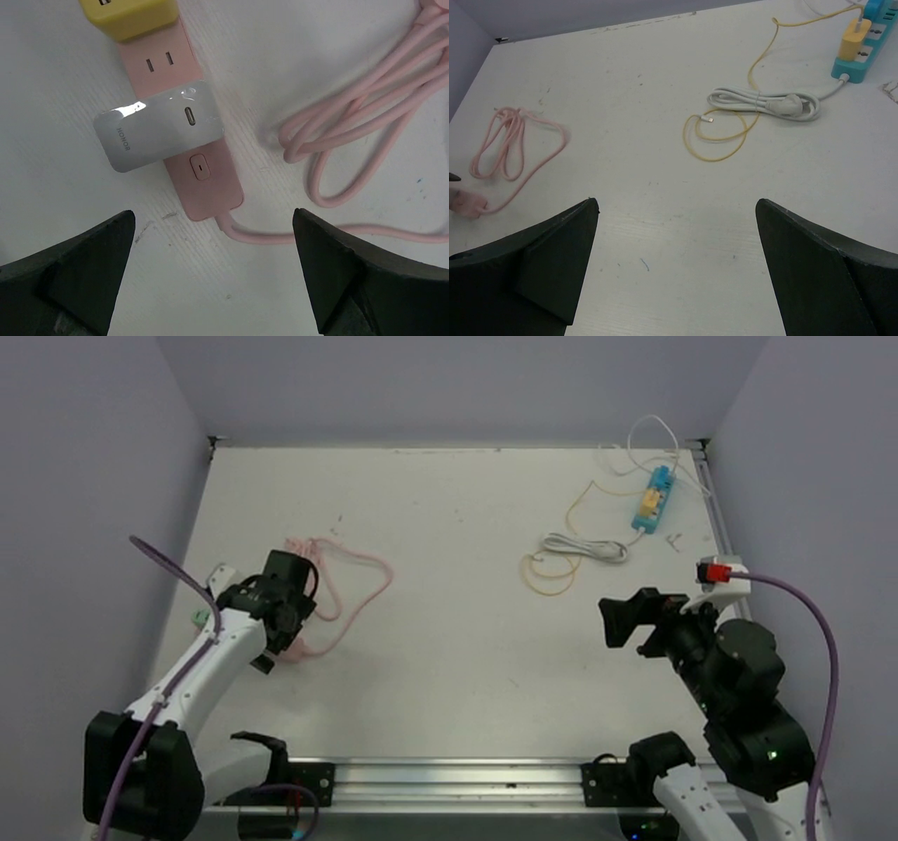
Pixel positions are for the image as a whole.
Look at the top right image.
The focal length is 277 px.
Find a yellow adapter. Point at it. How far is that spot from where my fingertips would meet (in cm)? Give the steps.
Where the fingertips would meet: at (676, 205), depth: about 14.9 cm
Yellow adapter: at (856, 33), depth: about 39.4 cm
Forward = object depth - fingertip depth = 39.4 - 14.9 = 24.5 cm
Right of the fingertips: about 25.7 cm
Down from the fingertips: about -21.8 cm
Distance = sqrt(forward^2 + right^2 + down^2) = sqrt(24.5^2 + 25.7^2 + (-21.8)^2) = 41.7 cm
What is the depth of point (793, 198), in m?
0.396
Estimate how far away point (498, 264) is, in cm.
6.8
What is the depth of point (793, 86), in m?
0.473
